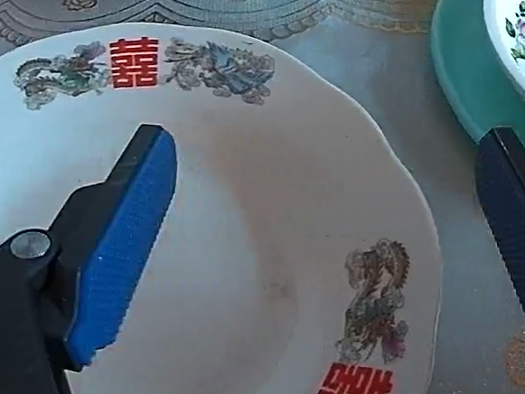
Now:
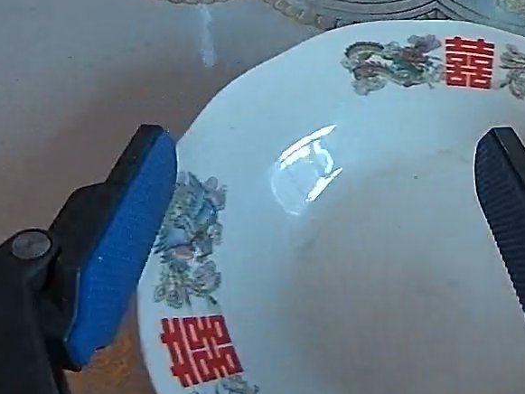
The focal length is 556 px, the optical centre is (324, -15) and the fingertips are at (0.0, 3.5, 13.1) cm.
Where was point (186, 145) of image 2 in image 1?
out of view
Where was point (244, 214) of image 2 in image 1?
out of view
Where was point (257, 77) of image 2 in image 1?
out of view
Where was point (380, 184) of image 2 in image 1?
[59, 192]
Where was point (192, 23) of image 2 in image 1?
out of view
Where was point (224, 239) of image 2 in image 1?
out of view
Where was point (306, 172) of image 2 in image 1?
out of view
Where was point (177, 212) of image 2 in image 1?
out of view
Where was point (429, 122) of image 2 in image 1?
[97, 127]
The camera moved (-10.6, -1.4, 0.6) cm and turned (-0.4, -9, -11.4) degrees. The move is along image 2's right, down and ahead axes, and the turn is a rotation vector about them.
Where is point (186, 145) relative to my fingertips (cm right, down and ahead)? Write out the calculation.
In image 1: out of view, so can't triangulate
Estimated depth: about 17.1 cm
Right of the camera: about -4.5 cm
Down from the camera: about 5.2 cm
From the fingertips = (right, down, depth) - fingertips = (-4.5, 5.2, 17.1) - (0.0, 3.5, 13.1) = (-4.5, 1.7, 4.0) cm
Is that point where the fingertips would close? no
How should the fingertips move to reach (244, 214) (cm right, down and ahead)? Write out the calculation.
In image 1: out of view, so can't triangulate
Estimated depth: about 16.7 cm
Right of the camera: about -2.6 cm
Down from the camera: about 7.4 cm
From the fingertips = (right, down, depth) - fingertips = (-2.6, 7.4, 16.7) - (0.0, 3.5, 13.1) = (-2.6, 3.9, 3.6) cm
Is that point where the fingertips would close? no
